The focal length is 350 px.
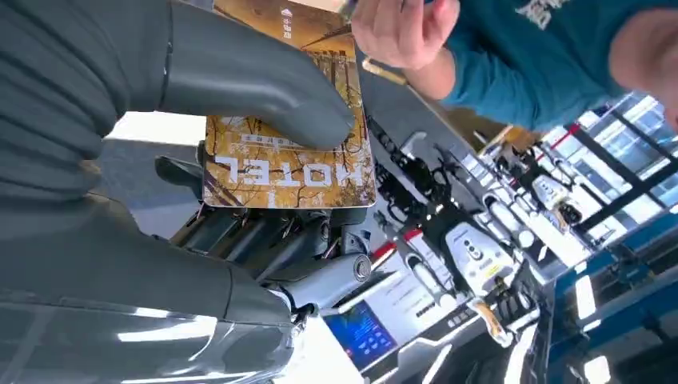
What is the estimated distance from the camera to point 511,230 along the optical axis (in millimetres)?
1969

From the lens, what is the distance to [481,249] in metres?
1.884

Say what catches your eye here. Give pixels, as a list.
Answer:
- card [281,176]

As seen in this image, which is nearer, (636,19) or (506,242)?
(636,19)

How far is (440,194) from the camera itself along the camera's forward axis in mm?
2087

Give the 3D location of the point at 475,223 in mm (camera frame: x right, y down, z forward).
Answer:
(778, 167, 1985)

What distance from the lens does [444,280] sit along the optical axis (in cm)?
199.6

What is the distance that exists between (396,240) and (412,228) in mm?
137

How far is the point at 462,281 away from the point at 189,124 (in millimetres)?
1775

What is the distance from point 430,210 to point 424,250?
0.877ft

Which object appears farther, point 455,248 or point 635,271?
point 635,271

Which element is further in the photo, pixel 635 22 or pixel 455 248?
pixel 455 248

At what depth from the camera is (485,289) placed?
73.44 inches

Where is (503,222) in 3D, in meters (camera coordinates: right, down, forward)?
(0.943, 0.158, 1.990)

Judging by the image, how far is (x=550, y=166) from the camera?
3.708 m

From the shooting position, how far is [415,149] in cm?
337.6

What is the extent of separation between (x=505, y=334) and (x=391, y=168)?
3.806 ft

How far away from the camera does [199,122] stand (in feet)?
1.679
